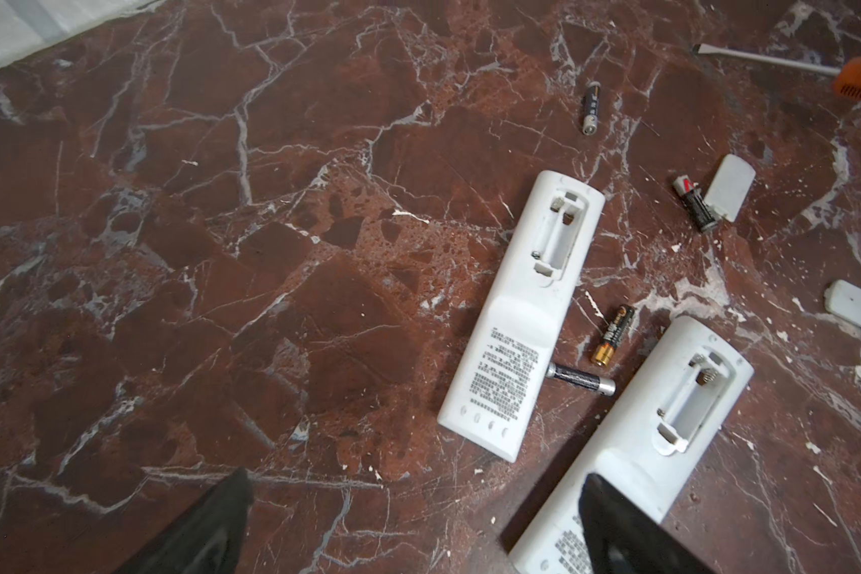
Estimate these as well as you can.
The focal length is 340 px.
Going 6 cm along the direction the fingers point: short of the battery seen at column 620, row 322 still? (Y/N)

Y.

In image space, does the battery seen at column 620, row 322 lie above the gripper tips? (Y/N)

Y.

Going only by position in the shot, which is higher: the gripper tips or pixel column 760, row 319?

Pixel column 760, row 319.

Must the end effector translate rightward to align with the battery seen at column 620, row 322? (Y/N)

Y.

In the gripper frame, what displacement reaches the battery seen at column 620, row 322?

14.0 cm to the right / 2.4 cm down / 13.1 cm forward.

